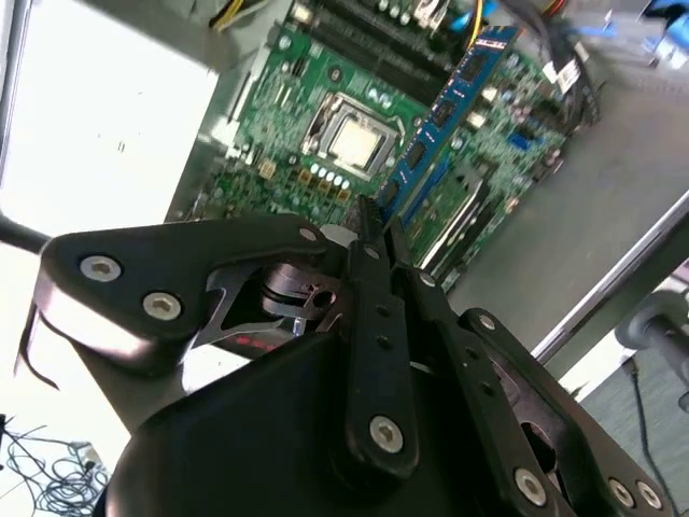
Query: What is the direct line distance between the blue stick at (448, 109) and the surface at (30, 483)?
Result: ~218.8 cm
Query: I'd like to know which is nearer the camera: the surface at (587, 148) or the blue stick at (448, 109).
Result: The blue stick at (448, 109)
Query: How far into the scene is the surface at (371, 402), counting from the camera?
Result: ~7.1 cm
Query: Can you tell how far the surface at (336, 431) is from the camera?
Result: ~6.7 cm
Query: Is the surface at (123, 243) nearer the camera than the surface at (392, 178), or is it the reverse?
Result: The surface at (123, 243)
